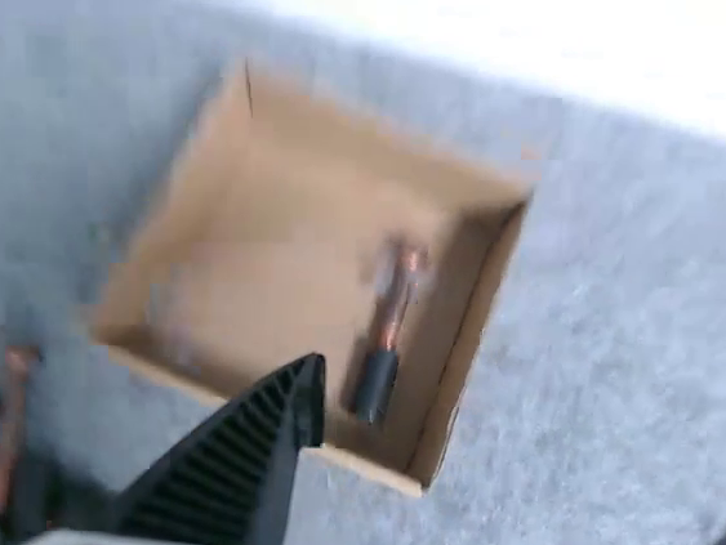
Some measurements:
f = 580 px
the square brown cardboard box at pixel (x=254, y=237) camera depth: 12.4 in
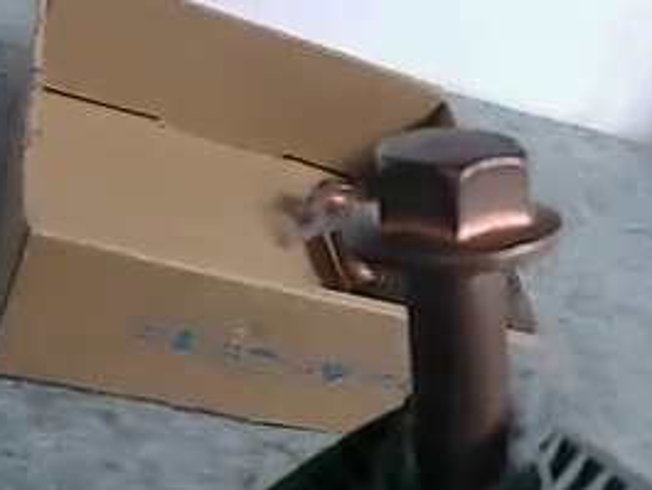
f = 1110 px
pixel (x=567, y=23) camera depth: 21.2 in
